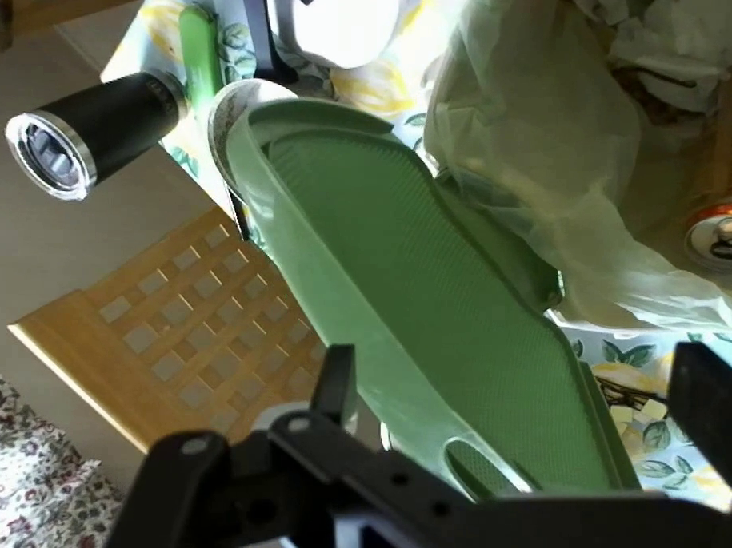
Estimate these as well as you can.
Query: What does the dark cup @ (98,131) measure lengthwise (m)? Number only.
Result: 0.174
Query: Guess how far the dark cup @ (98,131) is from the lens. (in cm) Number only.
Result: 59.9
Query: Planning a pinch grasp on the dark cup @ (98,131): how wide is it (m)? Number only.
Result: 0.093
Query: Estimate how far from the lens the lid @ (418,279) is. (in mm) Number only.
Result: 279
